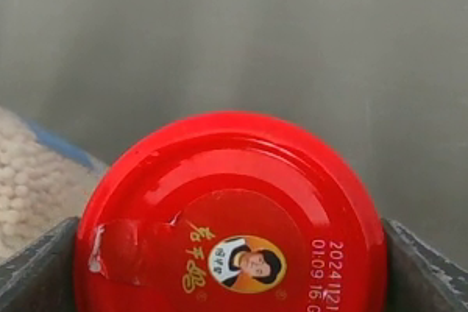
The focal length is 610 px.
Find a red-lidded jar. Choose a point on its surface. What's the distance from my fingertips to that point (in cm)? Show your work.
Where the fingertips would meet: at (234, 233), depth ≈ 14.9 cm
Red-lidded jar: at (230, 239), depth ≈ 12.5 cm
Ahead = object depth - fingertip depth = 12.5 - 14.9 = -2.4 cm
Right of the fingertips ≈ 0.0 cm
Down from the fingertips ≈ -0.2 cm
Distance = √(ahead² + right² + down²) = √((-2.4)² + 0.0² + (-0.2)²) = 2.4 cm
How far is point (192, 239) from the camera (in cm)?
12.5
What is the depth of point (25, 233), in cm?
16.5
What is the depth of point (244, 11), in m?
0.280
